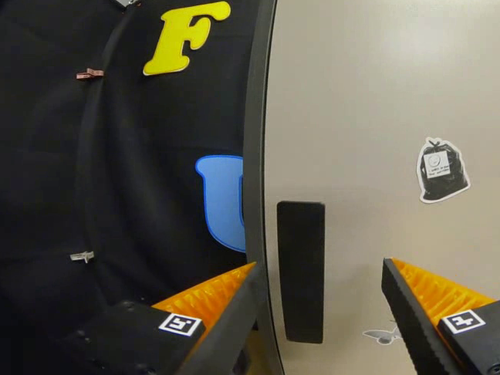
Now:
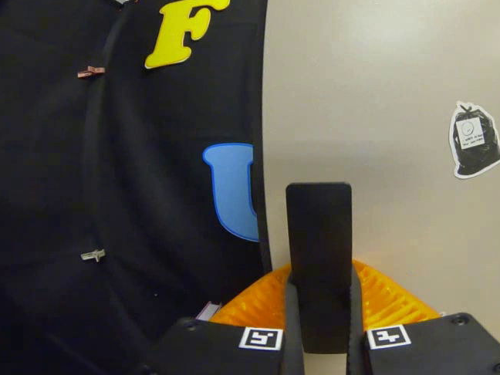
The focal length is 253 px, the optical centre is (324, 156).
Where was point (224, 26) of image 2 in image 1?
[222, 37]
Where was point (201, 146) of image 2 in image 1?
[195, 157]
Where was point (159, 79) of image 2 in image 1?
[156, 86]
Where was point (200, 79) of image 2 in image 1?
[196, 88]
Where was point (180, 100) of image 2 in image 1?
[175, 109]
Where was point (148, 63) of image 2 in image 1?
[146, 70]
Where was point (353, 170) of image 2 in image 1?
[331, 194]
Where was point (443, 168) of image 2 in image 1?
[409, 194]
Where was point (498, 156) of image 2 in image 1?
[464, 184]
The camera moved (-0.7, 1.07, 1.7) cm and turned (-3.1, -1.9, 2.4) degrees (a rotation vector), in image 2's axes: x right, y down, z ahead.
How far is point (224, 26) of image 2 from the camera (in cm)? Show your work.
Match in image 1: (222, 37)
Lens distortion: too large to triangulate
Estimated depth ~ 64.5 cm
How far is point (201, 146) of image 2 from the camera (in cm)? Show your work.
Match in image 1: (195, 157)
Lens distortion: too large to triangulate
Estimated depth ~ 62.4 cm
